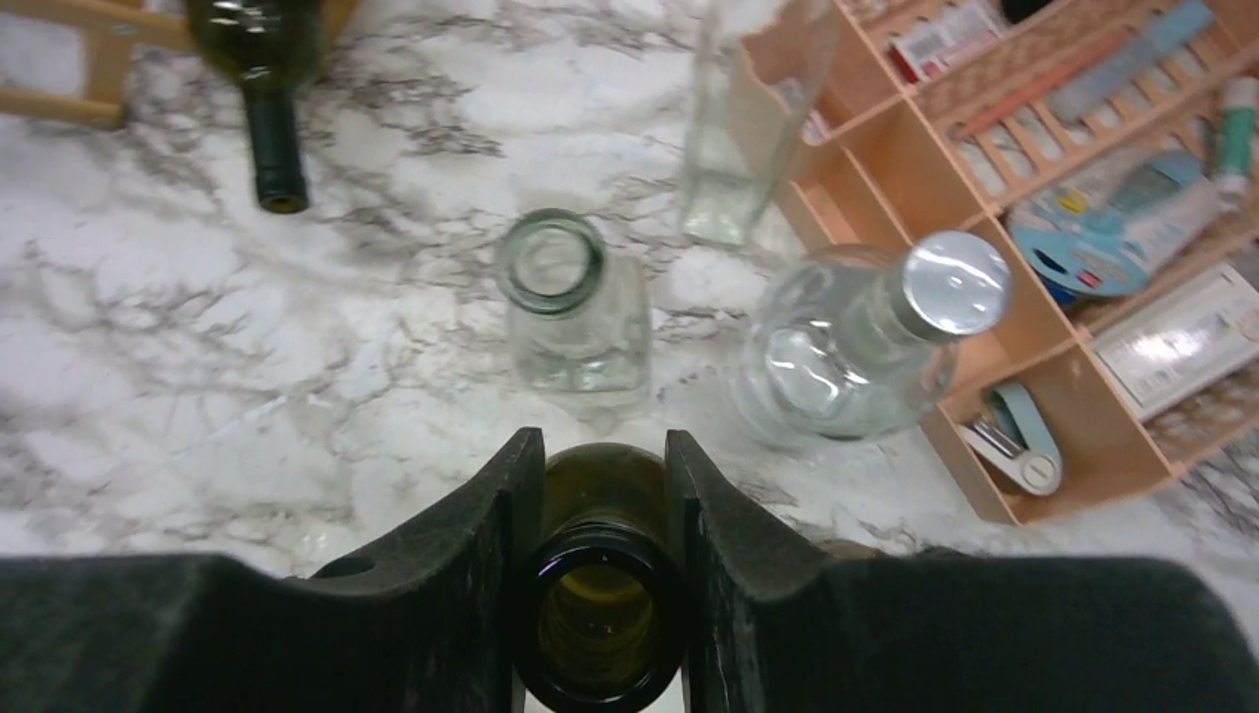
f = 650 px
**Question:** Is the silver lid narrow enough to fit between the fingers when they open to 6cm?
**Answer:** yes

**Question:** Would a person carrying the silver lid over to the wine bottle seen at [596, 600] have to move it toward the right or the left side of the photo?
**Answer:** left

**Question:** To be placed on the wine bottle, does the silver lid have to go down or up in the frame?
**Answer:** down

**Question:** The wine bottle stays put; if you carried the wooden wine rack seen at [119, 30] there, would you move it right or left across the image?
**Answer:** right

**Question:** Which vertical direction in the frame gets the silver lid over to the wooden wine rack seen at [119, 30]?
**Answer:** up

